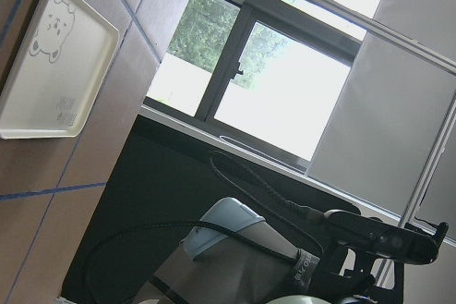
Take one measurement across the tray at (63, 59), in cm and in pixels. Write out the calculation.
Physical size ≈ 22.3 cm
Opposite edges: (30, 137), (86, 4)
Size in pixels = √((86 − 30)² + (137 − 4)²) = 144 px
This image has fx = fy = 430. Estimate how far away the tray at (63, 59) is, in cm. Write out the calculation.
Distance = focal length × physical size / size in pixels = 430 × 22.3 / 144 = 66.6 cm
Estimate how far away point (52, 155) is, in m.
0.793
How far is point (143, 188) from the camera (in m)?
1.901
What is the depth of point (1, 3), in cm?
47.2
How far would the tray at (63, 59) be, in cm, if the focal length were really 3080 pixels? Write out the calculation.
Distance = focal length × physical size / size in pixels = 3080 × 22.3 / 144 = 477.0 cm
